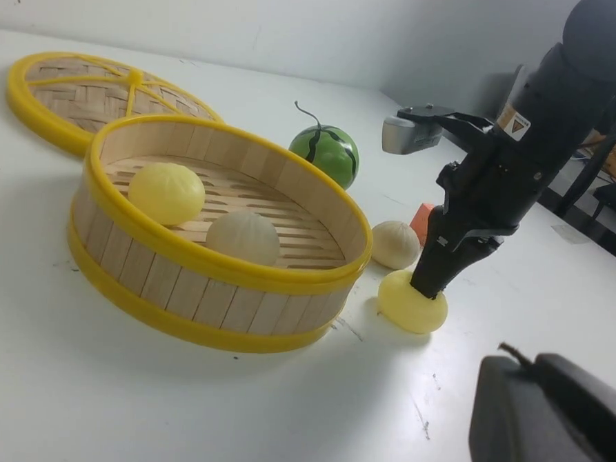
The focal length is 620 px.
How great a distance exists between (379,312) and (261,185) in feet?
0.523

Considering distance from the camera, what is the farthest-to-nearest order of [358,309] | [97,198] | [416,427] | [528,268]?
[528,268], [358,309], [416,427], [97,198]

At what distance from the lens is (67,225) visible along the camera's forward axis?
17.58 inches

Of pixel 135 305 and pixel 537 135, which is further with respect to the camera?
pixel 537 135

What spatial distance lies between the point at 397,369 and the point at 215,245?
16.8 centimetres

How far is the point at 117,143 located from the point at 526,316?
43.1 cm

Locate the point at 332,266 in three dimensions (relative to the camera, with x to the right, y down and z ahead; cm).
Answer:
(2.0, 2.9, 50.6)

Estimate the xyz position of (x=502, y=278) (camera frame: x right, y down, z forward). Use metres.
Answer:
(0.215, 0.053, 0.701)

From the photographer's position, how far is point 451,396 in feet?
1.554

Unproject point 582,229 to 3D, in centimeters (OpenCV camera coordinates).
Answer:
(54.2, -0.3, 126.0)

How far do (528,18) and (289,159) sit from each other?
3.491 ft

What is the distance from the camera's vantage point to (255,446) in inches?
13.92

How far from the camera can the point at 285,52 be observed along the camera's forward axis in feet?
3.323

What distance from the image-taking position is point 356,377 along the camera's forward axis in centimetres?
44.5

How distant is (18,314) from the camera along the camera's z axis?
36.2 centimetres

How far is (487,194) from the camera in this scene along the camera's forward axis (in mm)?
453

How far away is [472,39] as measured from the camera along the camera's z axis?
132.8 centimetres

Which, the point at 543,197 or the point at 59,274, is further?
the point at 543,197

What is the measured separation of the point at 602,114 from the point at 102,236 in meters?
0.334

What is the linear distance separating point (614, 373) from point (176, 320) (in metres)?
0.448

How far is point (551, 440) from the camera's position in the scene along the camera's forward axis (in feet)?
0.293

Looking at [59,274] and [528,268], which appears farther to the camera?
[528,268]

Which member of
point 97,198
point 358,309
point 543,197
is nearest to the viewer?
point 97,198
